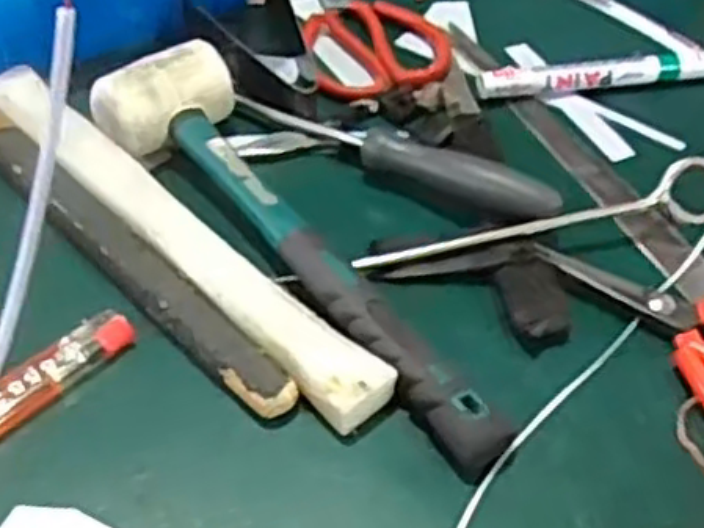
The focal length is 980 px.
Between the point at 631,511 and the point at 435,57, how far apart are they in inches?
11.62

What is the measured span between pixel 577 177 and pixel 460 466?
191 mm

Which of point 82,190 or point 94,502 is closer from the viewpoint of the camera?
point 94,502

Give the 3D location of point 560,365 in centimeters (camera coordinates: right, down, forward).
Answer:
(9.3, 4.7, 46.5)

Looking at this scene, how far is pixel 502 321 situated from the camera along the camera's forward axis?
0.479m

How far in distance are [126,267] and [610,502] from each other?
0.241m

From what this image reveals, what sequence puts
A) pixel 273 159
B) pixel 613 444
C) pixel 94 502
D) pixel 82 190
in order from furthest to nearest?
1. pixel 273 159
2. pixel 82 190
3. pixel 613 444
4. pixel 94 502

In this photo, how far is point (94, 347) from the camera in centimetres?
44.6

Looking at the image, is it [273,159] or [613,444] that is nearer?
[613,444]

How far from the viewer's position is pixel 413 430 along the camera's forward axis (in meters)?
0.434

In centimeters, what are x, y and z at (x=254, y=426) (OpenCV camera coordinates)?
(-4.3, 7.2, 42.9)

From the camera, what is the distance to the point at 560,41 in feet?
2.062

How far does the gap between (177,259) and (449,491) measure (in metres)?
0.168

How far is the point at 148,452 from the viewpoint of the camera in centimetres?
41.8

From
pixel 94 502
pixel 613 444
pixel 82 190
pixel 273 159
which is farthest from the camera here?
pixel 273 159

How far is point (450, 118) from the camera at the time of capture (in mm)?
563

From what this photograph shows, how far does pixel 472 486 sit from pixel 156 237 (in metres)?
0.191

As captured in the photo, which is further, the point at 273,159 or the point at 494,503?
the point at 273,159

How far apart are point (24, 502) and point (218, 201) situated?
0.635 ft

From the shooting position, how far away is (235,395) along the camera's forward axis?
1.429 ft

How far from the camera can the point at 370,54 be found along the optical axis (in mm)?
601

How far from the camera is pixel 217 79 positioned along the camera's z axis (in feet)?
1.746

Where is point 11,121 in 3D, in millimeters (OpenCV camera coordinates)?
(-191, -81, 536)
